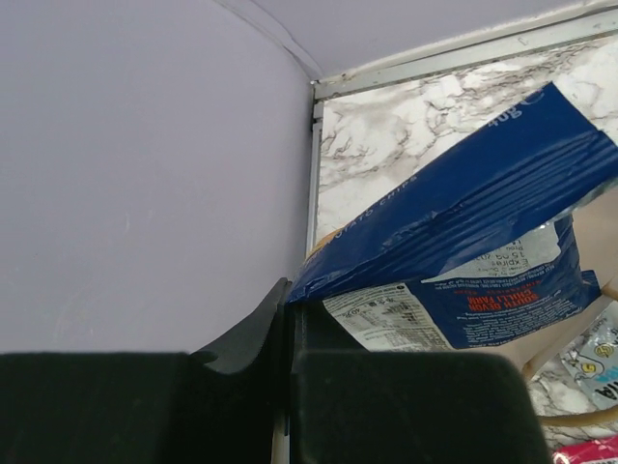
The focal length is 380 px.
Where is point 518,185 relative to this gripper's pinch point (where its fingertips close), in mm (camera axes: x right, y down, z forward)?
(60, -32, -53)

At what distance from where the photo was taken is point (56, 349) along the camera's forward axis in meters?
0.277

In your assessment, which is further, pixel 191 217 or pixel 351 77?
pixel 351 77

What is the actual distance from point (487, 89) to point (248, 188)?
29.1cm

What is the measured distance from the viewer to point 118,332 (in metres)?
0.316

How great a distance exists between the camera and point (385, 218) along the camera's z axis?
11.1 cm

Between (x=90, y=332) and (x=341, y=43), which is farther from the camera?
(x=341, y=43)

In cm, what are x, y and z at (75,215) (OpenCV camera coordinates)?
(-18.1, -1.7, 28.7)

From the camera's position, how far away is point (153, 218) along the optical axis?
342 millimetres

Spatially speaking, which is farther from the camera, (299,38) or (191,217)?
(299,38)

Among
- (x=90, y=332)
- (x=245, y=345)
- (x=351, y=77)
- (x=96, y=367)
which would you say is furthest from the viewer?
(x=351, y=77)

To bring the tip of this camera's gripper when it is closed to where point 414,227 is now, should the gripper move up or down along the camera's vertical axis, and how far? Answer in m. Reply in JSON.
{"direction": "up", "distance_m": 0.021}

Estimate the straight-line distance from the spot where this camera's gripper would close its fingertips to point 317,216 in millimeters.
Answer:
375

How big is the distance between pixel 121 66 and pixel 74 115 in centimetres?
6.4

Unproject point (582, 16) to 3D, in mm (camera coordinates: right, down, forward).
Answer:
(272, -221, 377)

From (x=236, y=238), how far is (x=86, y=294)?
0.172 meters

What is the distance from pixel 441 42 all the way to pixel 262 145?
0.252 meters

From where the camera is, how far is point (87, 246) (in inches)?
11.58

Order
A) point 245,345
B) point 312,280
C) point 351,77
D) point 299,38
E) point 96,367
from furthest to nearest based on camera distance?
point 351,77, point 299,38, point 312,280, point 245,345, point 96,367

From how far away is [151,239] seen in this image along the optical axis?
1.118 feet

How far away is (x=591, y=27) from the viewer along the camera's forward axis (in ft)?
1.217

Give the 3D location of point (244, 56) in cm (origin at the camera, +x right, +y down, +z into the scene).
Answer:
(-7.9, -21.1, 44.0)

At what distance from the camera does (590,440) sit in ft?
1.095

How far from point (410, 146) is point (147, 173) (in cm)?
29.8

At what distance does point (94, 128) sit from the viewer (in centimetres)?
30.0

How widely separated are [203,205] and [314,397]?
38.2cm

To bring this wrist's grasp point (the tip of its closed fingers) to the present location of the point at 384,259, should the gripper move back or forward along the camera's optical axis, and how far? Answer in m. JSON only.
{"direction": "back", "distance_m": 0.044}
